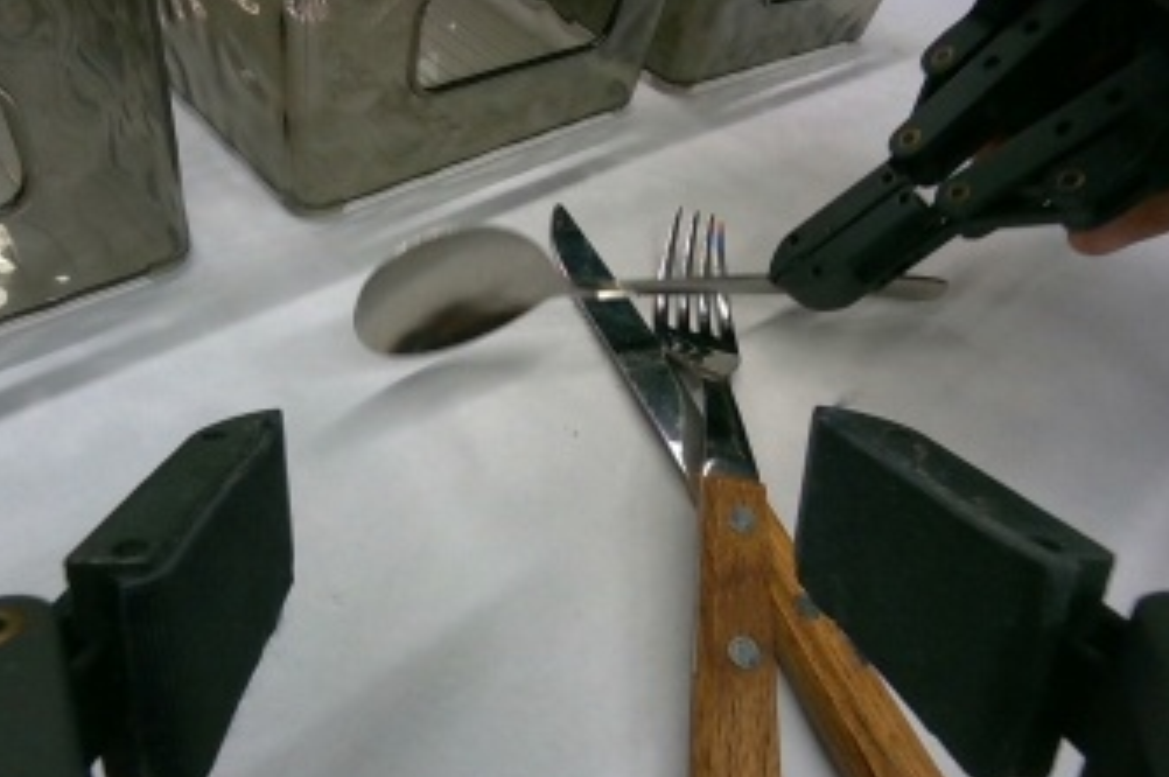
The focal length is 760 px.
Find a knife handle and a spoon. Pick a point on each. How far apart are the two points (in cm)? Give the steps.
Knife handle: at (736, 729), depth ≈ 13.3 cm
Spoon: at (467, 302), depth ≈ 17.9 cm
Difference across the image ≈ 9.4 cm
Depth difference = 17.9 - 13.3 = 4.6 cm
Distance = sqrt(difference across the image^2 + depth difference^2) = sqrt(9.4^2 + 4.6^2) = 10.5 cm
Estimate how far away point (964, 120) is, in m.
0.190
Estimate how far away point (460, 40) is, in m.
0.299
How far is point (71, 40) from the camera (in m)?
0.143
